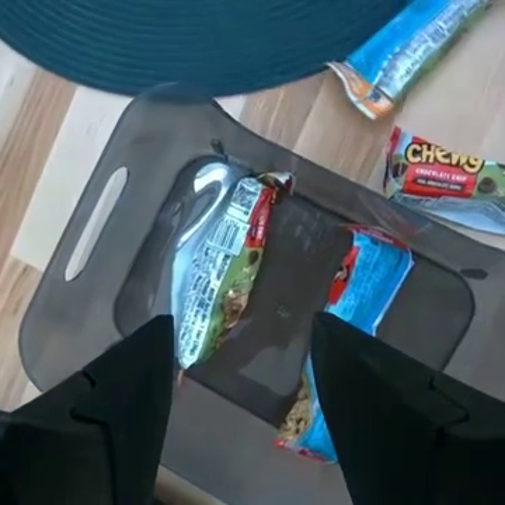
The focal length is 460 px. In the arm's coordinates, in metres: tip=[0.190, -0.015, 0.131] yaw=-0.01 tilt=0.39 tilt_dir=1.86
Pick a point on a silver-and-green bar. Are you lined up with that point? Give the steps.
Silver-and-green bar: at (222, 260)
Going straight down, the gripper lands at: (255, 297)
Error right in the image ≈ -0.014 m
Error up in the image ≈ 0.021 m
Image right, in the arm's axes = (cos(yaw), sin(yaw)) = (cos(-0.01), sin(-0.01)) = (1.000, -0.010)
Image up, in the arm's axes = (-sin(yaw), cos(yaw)) = (0.010, 1.000)
Move = error right · image right + error up · image up = -0.014 · (1.000, -0.010) + 0.021 · (0.010, 1.000) = (-0.014, 0.021) m
New position = tip + move = (0.190, -0.015) + (-0.014, 0.021) = (0.176, 0.006) m
Distance to move = √((-0.014)² + 0.021²) = 0.025 m
Lined up (within 0.02 m)? 0.025 ≥ 0.02, so no
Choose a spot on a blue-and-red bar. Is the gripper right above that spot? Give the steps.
Blue-and-red bar: at (362, 286)
Going straight down, the gripper lands at: (255, 297)
Error right in the image ≈ 0.052 m
Error up in the image ≈ 0.008 m
Image right, in the arm's axes = (cos(yaw), sin(yaw)) = (cos(-0.01), sin(-0.01)) = (1.000, -0.010)
Image up, in the arm's axes = (-sin(yaw), cos(yaw)) = (0.010, 1.000)
Move = error right · image right + error up · image up = 0.052 · (1.000, -0.010) + 0.008 · (0.010, 1.000) = (0.052, 0.007) m
New position = tip + move = (0.190, -0.015) + (0.052, 0.007) = (0.242, -0.008) m
Distance to move = √(0.052² + 0.007²) = 0.052 m
Lined up (within 0.02 m)? 0.052 ≥ 0.02, so no
